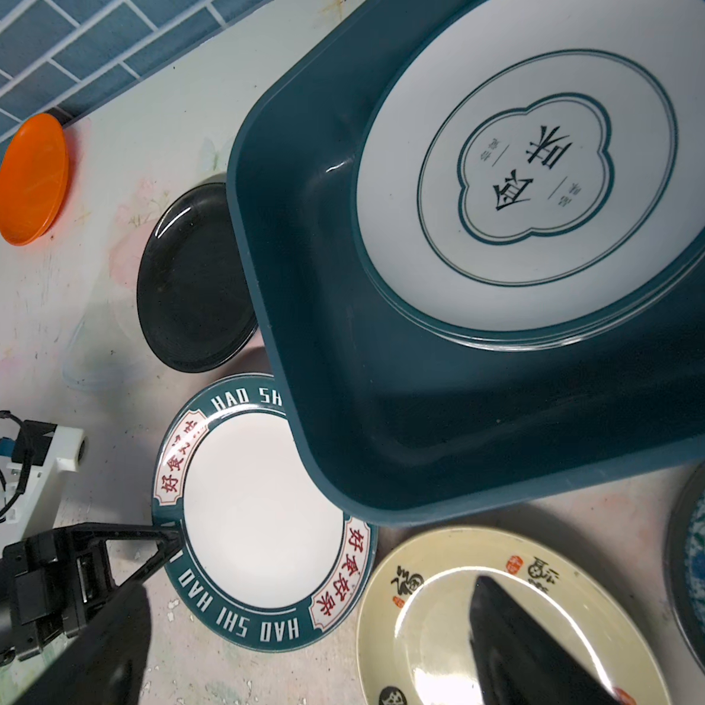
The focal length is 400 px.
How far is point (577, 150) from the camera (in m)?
0.198
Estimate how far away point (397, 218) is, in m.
0.238
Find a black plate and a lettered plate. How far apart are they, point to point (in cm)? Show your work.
Black plate: at (193, 297), depth: about 35.0 cm
Lettered plate: at (268, 571), depth: about 29.3 cm
Offset in the image plane: about 20.9 cm
Depth offset = 35.0 - 29.3 = 5.7 cm
Total distance = sqrt(offset in the image plane^2 + depth offset^2) = sqrt(20.9^2 + 5.7^2) = 21.7 cm
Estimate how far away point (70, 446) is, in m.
0.291
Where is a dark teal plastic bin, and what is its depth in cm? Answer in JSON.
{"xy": [438, 430], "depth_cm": 24.8}
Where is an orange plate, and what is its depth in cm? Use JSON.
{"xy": [35, 164], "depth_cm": 49.4}
